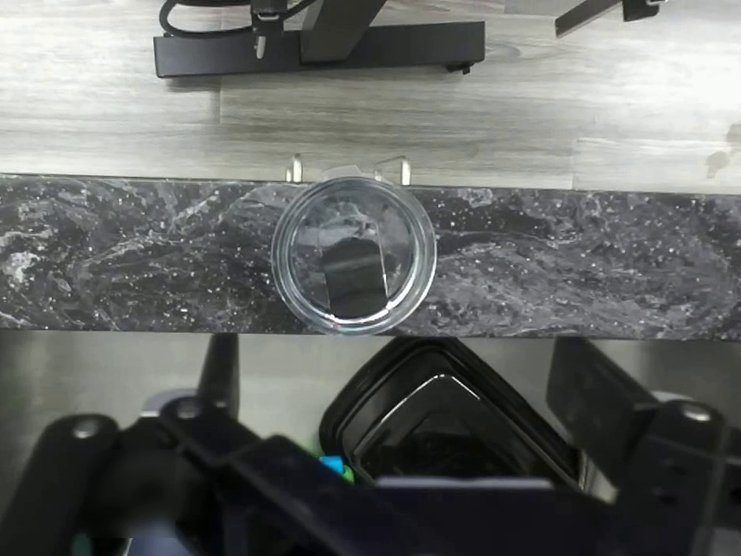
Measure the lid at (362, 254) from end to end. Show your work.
Real size ≈ 8.7 cm
Edge pixels: (272, 259), (435, 251)
Apparent size = √((435 - 272)² + (259 - 251)²) = 163 px
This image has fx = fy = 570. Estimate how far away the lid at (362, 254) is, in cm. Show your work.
Distance from the camera = focal length × real size / apparent size = 570 × 8.7 / 163 = 30.4 cm
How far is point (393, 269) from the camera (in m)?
0.317
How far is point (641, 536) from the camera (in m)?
0.074
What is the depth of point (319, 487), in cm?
8.6
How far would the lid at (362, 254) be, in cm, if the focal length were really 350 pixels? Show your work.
Distance from the camera = focal length × real size / apparent size = 350 × 8.7 / 163 = 18.7 cm
